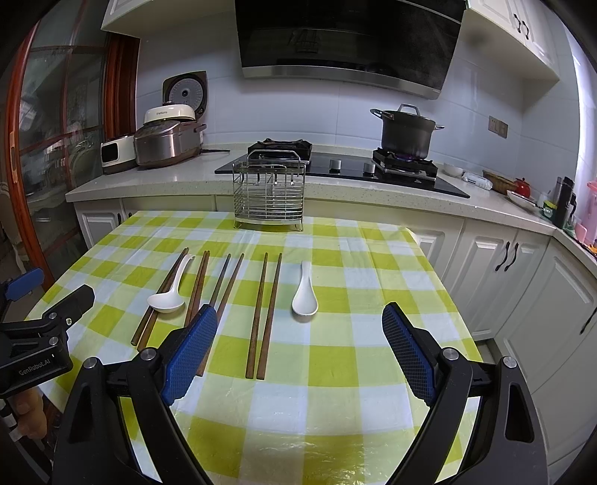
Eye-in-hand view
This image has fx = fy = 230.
From where the picture was taken, the spot at pixel (209, 235) is about 19.6 in away.
In this photo, of the spot at pixel (246, 340) and the spot at pixel (330, 196), the one closer to the camera is the spot at pixel (246, 340).
The depth of the spot at pixel (388, 147) is 29.0 in.
